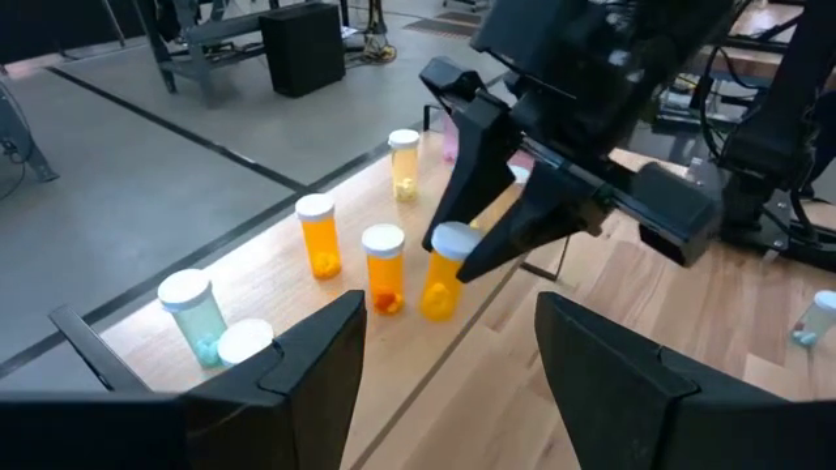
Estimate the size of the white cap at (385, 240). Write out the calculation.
Physical size ≈ 2.6 cm
Edge pixels: (362, 240), (404, 240)
Size in pixels = 404 - 362 = 42 px
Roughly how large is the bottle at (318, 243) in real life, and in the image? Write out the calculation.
Physical size ≈ 6.2 cm
Edge pixels: (313, 195), (323, 278)
Size in pixels = √((323 - 313)² + (278 - 195)²) = 84 px
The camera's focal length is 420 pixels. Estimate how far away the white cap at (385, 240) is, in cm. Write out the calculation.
Distance from the camera = focal length × physical size / size in pixels = 420 × 2.6 / 42 = 26.0 cm
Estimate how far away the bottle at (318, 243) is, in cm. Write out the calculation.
Distance from the camera = focal length × physical size / size in pixels = 420 × 6.2 / 84 = 31.0 cm
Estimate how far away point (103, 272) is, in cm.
173.3
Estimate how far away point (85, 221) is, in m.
1.995
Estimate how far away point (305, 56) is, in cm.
301.3
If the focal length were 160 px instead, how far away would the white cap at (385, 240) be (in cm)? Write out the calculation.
Distance from the camera = focal length × physical size / size in pixels = 160 × 2.6 / 42 = 9.9 cm
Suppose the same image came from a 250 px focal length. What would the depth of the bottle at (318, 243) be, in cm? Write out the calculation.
Distance from the camera = focal length × physical size / size in pixels = 250 × 6.2 / 84 = 18.5 cm
